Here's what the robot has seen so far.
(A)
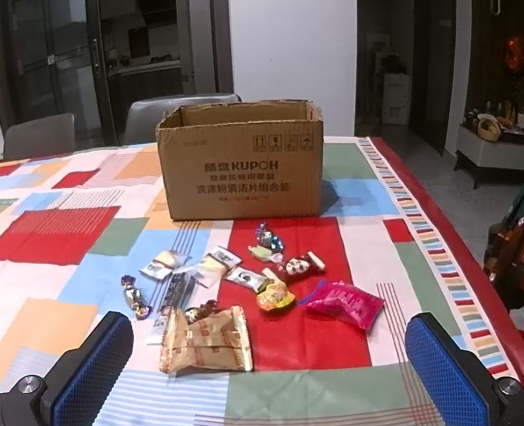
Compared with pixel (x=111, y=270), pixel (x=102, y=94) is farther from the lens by one hundred twenty-two centimetres.
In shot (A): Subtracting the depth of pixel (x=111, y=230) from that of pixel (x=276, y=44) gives ninety-one centimetres.
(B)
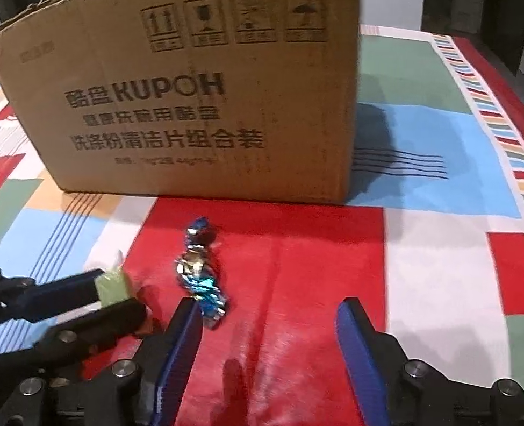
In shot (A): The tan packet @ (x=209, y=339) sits twenty-eight centimetres from the camera.
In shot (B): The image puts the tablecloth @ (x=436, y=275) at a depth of seventeen centimetres.
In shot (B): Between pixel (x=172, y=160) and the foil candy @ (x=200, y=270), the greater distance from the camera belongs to pixel (x=172, y=160).
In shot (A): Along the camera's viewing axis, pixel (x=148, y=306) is thirty-six centimetres out.
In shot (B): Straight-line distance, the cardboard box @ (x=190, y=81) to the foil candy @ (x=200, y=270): ten centimetres.
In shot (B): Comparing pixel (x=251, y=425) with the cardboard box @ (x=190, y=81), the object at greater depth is the cardboard box @ (x=190, y=81).
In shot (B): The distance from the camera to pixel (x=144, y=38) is fourteen centimetres.
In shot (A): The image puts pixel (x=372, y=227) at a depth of forty-eight centimetres.
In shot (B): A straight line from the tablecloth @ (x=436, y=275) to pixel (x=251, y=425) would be thirteen centimetres long.
